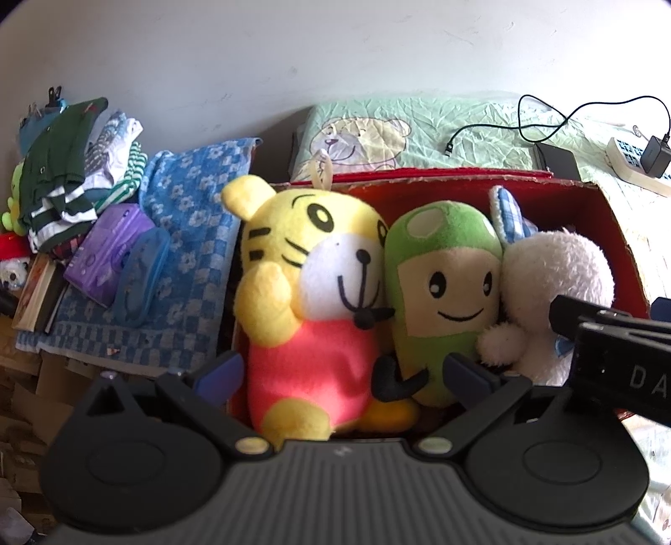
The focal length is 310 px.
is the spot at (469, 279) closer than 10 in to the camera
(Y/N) Y
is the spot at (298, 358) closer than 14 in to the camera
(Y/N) Y
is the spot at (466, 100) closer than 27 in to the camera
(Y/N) Y
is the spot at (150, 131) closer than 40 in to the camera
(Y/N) Y
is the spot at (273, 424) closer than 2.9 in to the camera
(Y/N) N
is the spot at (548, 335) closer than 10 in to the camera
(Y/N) Y
